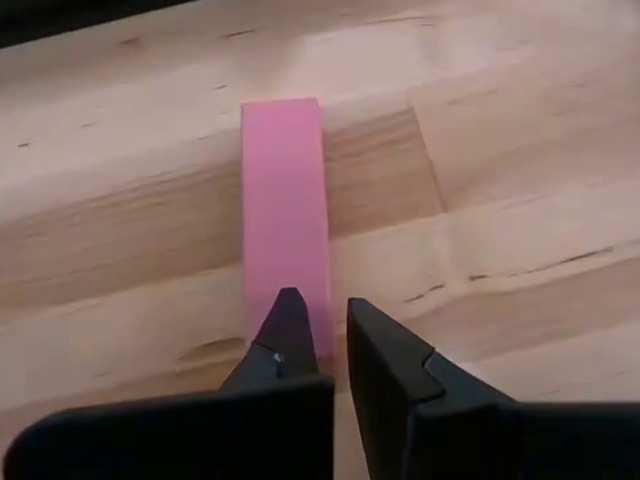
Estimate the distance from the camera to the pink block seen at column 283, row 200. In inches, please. 4.8 in.
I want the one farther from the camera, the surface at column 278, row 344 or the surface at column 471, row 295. The surface at column 471, row 295.
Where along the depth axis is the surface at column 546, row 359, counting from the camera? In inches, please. 4.8 in.
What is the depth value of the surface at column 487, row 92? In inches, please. 5.5 in.
